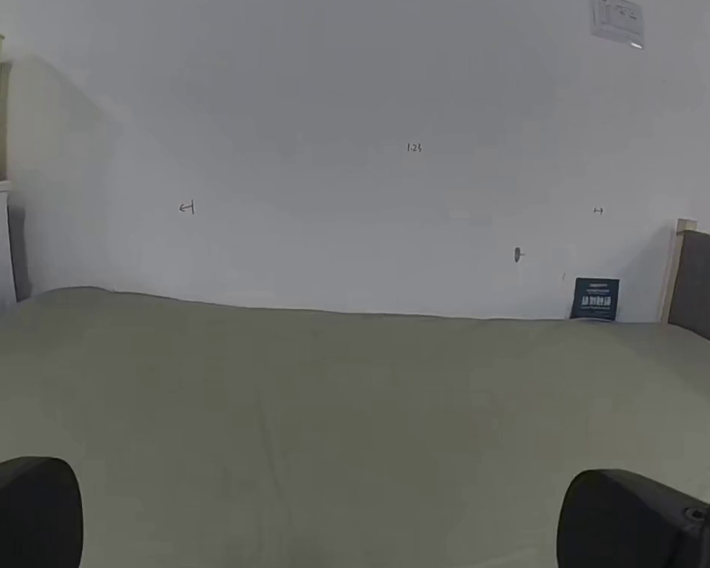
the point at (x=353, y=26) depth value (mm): 1049
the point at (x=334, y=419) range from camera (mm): 639
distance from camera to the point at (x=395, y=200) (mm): 1172
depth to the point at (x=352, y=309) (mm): 1241
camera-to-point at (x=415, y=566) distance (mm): 376
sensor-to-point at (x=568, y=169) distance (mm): 1164
